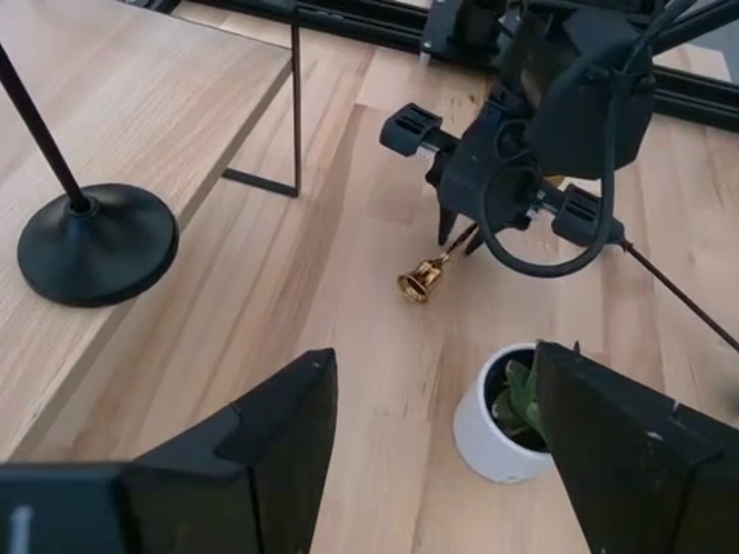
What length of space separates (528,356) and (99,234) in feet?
0.818

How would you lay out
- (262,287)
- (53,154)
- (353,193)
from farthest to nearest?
(353,193) > (262,287) > (53,154)

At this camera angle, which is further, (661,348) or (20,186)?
(661,348)

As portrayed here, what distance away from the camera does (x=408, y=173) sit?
49.6cm

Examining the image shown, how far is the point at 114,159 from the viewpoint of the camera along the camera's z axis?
10.84 inches

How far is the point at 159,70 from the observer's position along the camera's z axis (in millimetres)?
320

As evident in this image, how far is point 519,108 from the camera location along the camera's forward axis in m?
0.321

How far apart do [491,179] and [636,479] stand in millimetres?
263

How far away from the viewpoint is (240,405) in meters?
0.075

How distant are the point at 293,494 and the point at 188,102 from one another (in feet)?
0.941

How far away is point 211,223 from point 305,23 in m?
0.320

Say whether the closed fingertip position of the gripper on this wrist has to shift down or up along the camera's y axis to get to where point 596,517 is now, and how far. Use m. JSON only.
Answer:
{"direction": "down", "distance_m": 0.019}

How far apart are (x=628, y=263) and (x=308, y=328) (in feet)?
1.006

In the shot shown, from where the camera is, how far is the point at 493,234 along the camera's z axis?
30.7 centimetres

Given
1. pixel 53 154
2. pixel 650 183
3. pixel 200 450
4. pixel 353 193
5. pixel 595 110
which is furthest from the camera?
pixel 650 183

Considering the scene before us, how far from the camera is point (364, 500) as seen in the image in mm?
327

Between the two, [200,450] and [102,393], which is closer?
[200,450]

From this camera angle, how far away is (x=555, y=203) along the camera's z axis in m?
0.361

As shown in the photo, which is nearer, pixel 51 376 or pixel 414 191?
pixel 51 376

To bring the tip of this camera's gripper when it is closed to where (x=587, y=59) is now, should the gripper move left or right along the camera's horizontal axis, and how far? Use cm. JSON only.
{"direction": "right", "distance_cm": 9.0}

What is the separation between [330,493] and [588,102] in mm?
281

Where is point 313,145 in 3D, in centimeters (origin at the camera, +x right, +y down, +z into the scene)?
(-5.5, -13.1, 50.3)

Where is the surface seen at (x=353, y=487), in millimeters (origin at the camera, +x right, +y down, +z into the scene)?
(-10, 140, 331)

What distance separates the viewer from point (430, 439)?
353 millimetres

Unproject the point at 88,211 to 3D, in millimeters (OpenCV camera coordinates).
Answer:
(-122, -28, 223)

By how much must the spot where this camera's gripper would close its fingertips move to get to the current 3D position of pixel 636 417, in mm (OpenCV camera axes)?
(22, 0, -40)

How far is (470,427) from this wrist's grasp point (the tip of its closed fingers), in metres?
0.229
